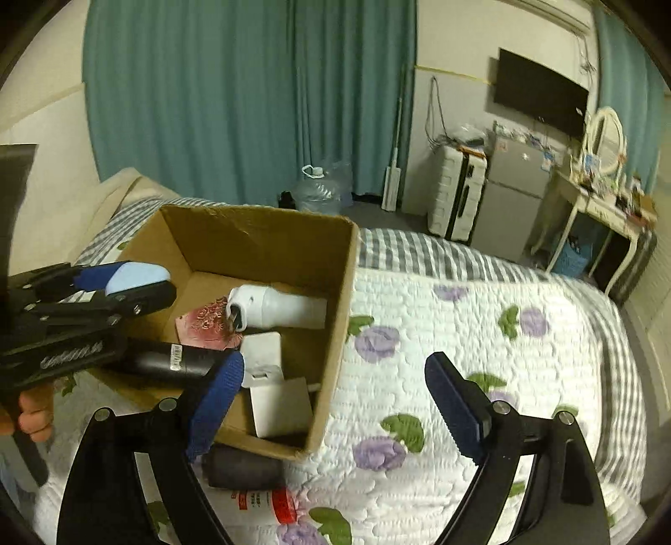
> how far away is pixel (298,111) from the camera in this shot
The camera is 67.3 inches from pixel (298,111).
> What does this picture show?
It shows black grippers around an open cardboard box of assorted items on a bed in a furnished room.
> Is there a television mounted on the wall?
Yes, a dark flat-screen TV is mounted on the wall.
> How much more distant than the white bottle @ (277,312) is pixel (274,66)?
About 41.6 inches.
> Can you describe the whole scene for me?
An open cardboard box holding several small items sits on a bed with a floral quilt, with black gripper jaws in the foreground and another gripper device at the left. Behind the bed are teal curtains, a white suitcase, a small grey fridge, a wall-mounted TV and a white dressing table with an oval mirror.
